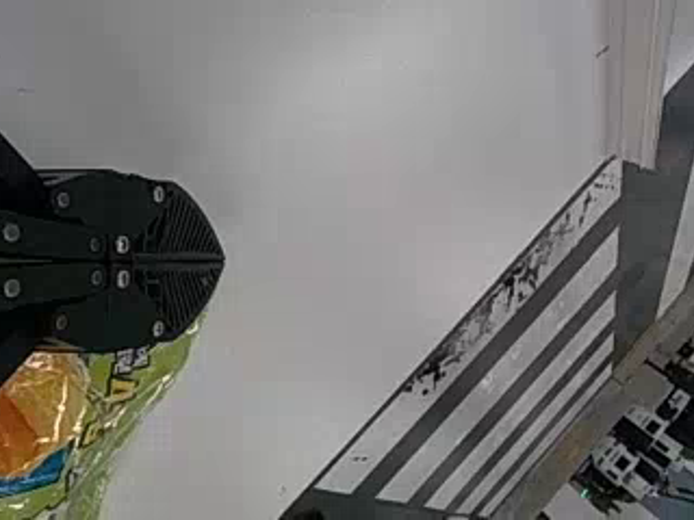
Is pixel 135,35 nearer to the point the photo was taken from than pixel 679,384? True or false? True
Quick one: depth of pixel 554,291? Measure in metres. 2.79 m
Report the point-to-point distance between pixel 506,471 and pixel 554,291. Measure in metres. 2.73 m
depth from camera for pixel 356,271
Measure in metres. 0.33 m
